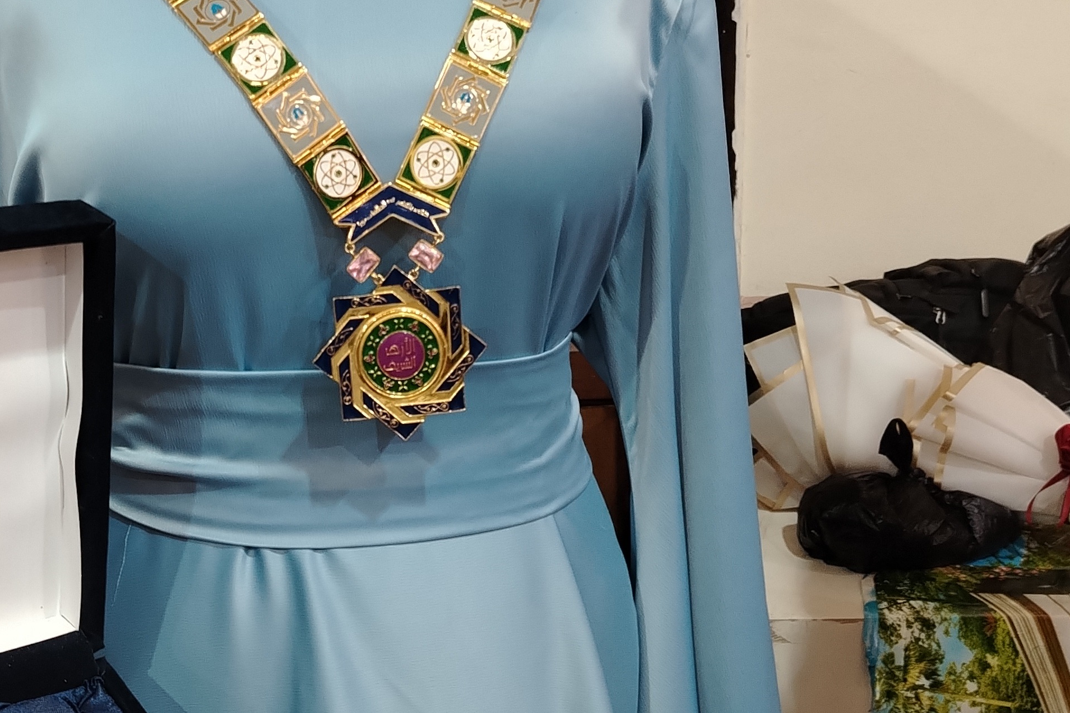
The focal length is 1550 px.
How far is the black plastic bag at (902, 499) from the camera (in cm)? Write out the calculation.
Edge pixels: (797, 513), (1024, 513)
Real span ≈ 23.7 cm
Apparent span = 1024 - 797 = 227 px
Depth = focal length * real span / apparent span = 1550 * 23.7 / 227 = 161.8 cm
